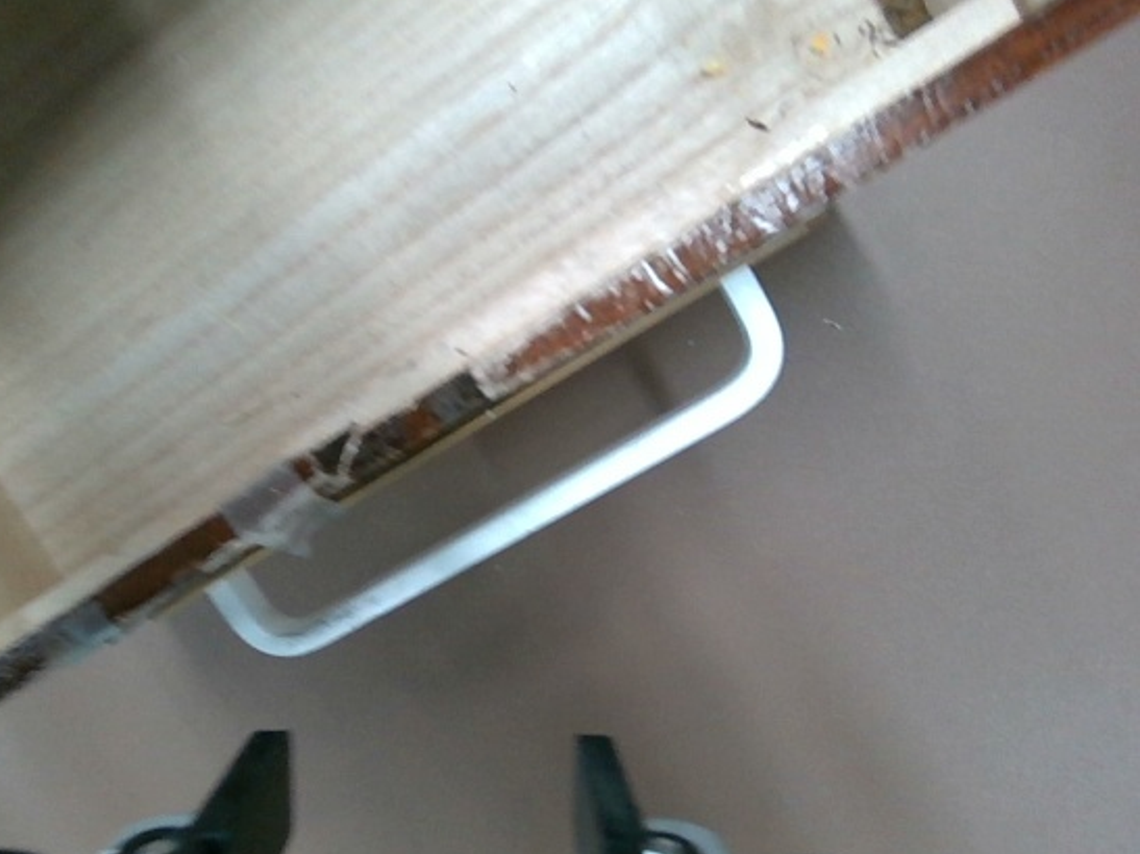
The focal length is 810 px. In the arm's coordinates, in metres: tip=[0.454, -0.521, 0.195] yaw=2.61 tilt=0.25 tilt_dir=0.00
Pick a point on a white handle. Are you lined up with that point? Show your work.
White handle: pixel (276, 632)
Spot straight below the gripper: (553, 517)
Offset right in the picture: about -0.060 m
Offset up in the picture: about 0.004 m
Picture right, in the arm's axes = (cos(yaw), sin(yaw)) = (cos(2.61), sin(2.61)) = (-0.862, 0.507)
Picture up, in the arm's axes = (-sin(yaw), cos(yaw)) = (-0.507, -0.862)
Move = offset right * picture right + offset up * picture up = -0.060 * (-0.862, 0.507) + 0.004 * (-0.507, -0.862) = (0.050, -0.034) m
Goal = tip + move = (0.454, -0.521) + (0.050, -0.034) = (0.504, -0.555) m
Length of the move = sqrt(0.050^2 + (-0.034)^2) = 0.060 m
Lined up (within 0.02 m)? 0.060 >= 0.02, so no
